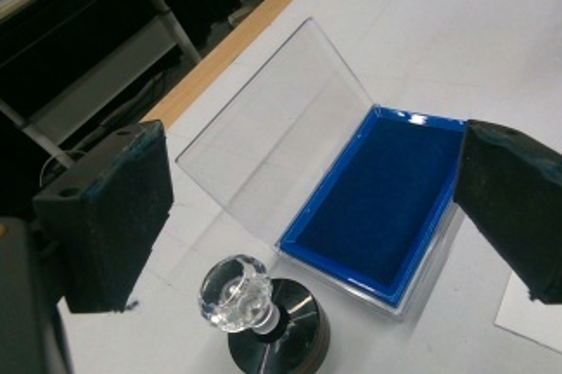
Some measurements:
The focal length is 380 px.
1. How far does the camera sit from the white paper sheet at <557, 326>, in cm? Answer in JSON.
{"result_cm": 17.1}
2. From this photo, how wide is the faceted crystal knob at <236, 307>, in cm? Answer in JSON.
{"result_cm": 3.1}
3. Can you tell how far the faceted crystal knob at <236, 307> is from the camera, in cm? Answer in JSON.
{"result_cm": 15.7}
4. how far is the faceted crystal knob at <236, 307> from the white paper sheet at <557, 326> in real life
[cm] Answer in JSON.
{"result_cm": 14.7}
